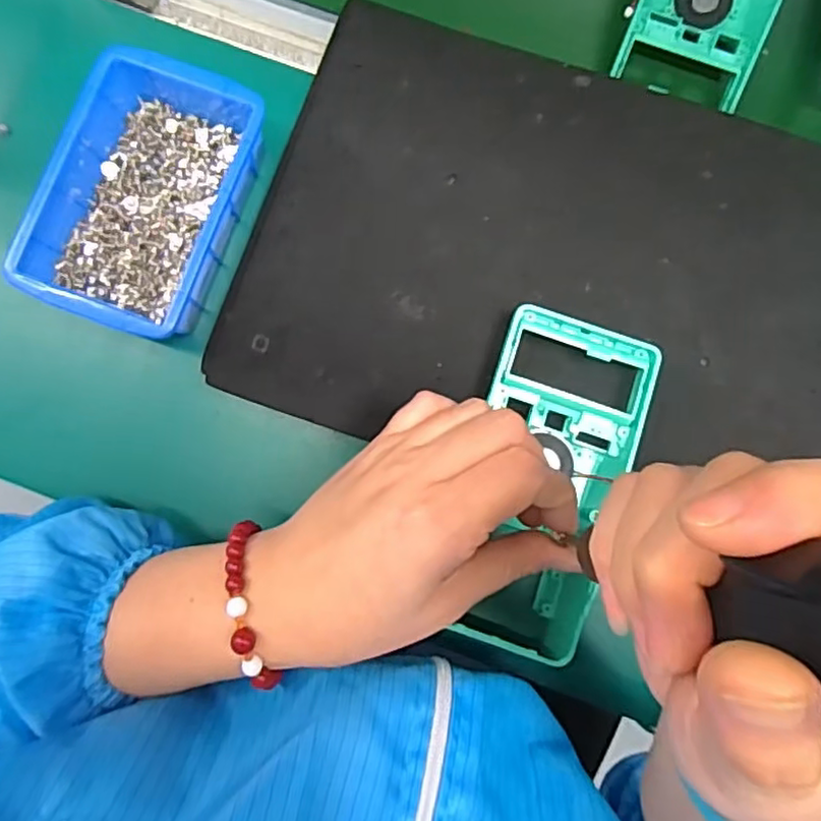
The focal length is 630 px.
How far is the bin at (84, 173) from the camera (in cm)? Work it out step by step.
Edges: (190, 65), (84, 318)
Actual span ≈ 16.0 cm
Apparent span = √((190 - 84)² + (318 - 65)²) = 274 px
Depth = focal length · actual span / apparent span = 630 · 16.0 / 274 = 36.8 cm
